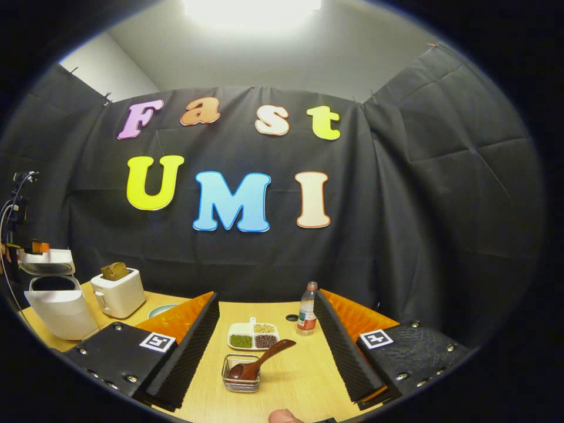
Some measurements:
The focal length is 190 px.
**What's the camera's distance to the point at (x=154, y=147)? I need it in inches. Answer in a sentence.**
The point at (x=154, y=147) appears at a camera distance of 31 inches.

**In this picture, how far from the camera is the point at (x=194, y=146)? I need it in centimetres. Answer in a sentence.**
The distance from the camera to the point at (x=194, y=146) is 84 centimetres.

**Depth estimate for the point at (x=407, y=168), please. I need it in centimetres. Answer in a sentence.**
The distance between the lens and the point at (x=407, y=168) is 71 centimetres.

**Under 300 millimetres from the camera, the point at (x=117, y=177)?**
No.

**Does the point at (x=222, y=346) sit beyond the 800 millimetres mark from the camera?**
No.

